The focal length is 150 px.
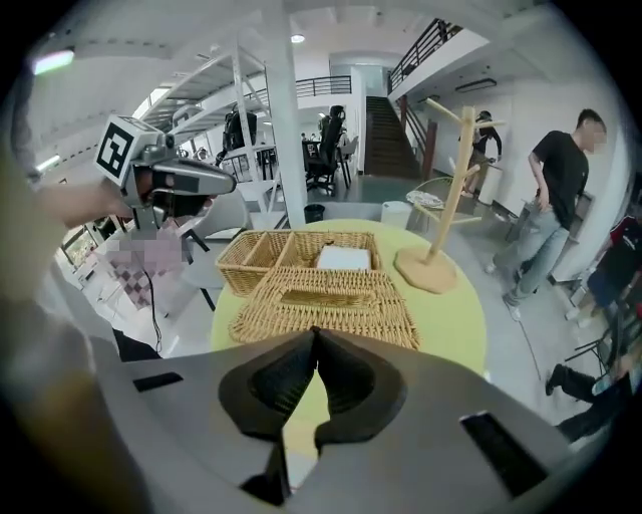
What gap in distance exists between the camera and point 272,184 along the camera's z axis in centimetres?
158.5

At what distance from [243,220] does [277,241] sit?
70.0cm

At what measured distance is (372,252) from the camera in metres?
0.29

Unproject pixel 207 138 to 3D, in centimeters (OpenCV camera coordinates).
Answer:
(-488.1, -502.9, 472.8)

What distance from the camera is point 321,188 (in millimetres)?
2314

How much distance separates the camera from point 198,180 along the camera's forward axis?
14.6 cm

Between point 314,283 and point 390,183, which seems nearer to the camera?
point 314,283

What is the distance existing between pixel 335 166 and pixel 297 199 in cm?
70.0

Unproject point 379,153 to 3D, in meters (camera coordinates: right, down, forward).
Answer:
(1.467, -2.431, 3.140)

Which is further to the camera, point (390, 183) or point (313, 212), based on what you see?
point (390, 183)

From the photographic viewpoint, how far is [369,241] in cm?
31.0

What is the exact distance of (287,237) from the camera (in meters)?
0.34

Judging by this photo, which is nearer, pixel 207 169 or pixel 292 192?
pixel 207 169

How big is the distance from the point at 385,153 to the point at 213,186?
4.17 metres

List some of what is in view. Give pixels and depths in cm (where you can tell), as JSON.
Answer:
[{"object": "wicker box", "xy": [263, 260], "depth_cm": 33.6}, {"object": "wicker lid", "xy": [326, 302]}]

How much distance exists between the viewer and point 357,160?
116.25 inches

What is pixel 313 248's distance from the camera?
34.8 cm

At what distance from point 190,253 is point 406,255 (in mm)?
1202
